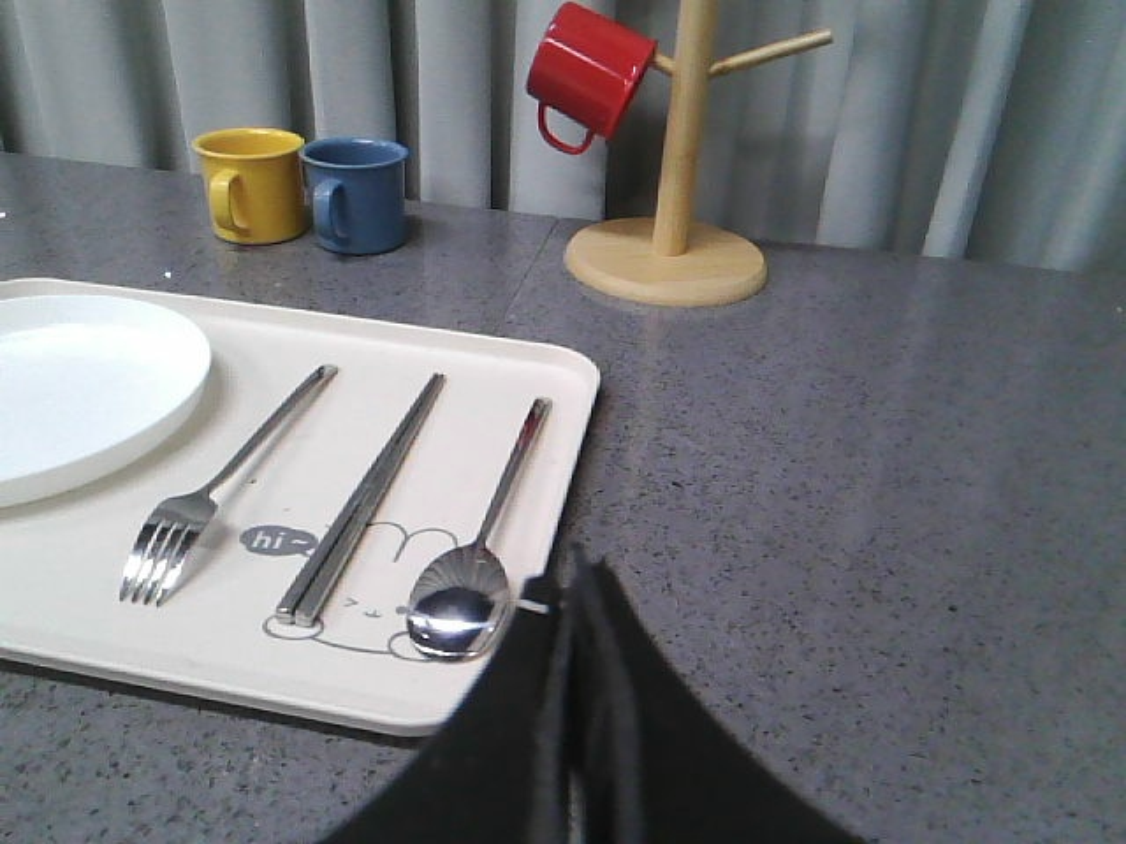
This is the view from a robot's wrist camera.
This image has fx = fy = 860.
Splitting the image with a vertical line between the blue mug @ column 354, row 174 and the red mug @ column 592, row 60, is the blue mug @ column 354, row 174 in the right or left part?
Left
With pixel x increasing to the right, is the tray @ column 354, row 672's x-coordinate minus the image centre's x negative or positive?
Negative
